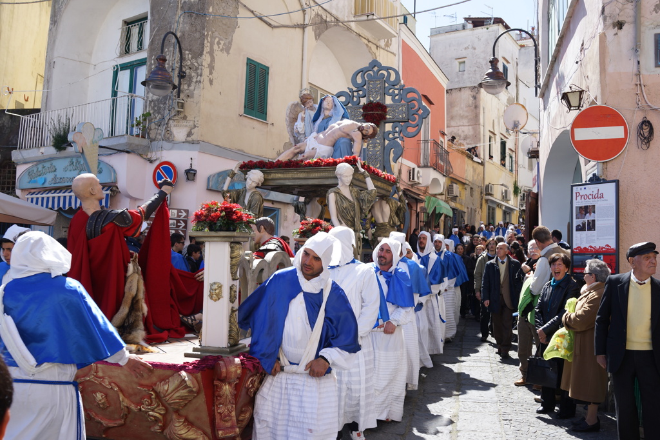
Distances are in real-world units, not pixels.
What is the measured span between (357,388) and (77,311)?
9.48 ft

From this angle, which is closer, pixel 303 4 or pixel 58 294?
pixel 58 294

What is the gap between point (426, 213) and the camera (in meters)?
23.3

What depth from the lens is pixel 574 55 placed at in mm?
8844

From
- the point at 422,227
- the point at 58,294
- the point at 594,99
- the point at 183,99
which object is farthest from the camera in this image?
the point at 422,227

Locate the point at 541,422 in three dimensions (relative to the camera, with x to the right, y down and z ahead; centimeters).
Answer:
(221, 212, 607)

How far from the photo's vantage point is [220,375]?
4066 millimetres

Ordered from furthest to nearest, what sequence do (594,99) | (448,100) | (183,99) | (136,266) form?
(448,100) > (183,99) > (594,99) > (136,266)

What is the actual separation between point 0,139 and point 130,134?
5.56 metres

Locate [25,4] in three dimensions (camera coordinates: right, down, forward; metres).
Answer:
(-10.31, -7.28, 19.62)

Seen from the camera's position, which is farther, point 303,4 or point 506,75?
point 506,75

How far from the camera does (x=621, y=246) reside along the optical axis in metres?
6.96

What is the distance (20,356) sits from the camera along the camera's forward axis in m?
3.17

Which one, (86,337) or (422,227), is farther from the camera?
(422,227)

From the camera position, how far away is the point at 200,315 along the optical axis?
19.3ft

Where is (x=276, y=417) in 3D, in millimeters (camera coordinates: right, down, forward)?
(-376, 1379, 4047)

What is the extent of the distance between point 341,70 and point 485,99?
12.9m

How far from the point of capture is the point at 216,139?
1366 centimetres

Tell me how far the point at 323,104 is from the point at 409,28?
14651 millimetres

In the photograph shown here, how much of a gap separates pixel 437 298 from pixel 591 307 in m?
4.67

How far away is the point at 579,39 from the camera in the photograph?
857cm

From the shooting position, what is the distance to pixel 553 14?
37.2 ft

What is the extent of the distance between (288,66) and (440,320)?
9.16 metres
